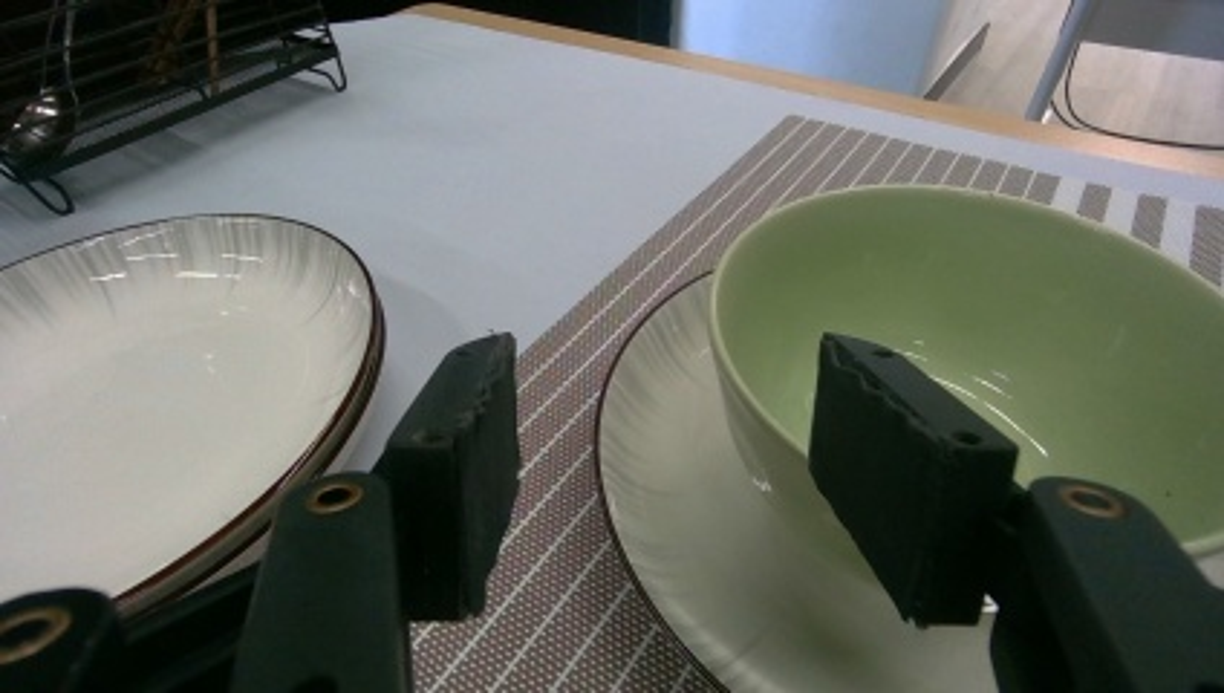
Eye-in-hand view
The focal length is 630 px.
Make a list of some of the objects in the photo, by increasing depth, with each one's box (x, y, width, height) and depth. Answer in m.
- white plate: [598, 280, 398, 413]; 0.163 m
- green bowl: [710, 188, 514, 366]; 0.167 m
- striped placemat: [413, 118, 811, 575]; 0.174 m
- white plate: [0, 217, 384, 395]; 0.232 m
- metal ladle: [0, 0, 78, 165]; 0.325 m
- black wire rack: [0, 0, 346, 214]; 0.335 m

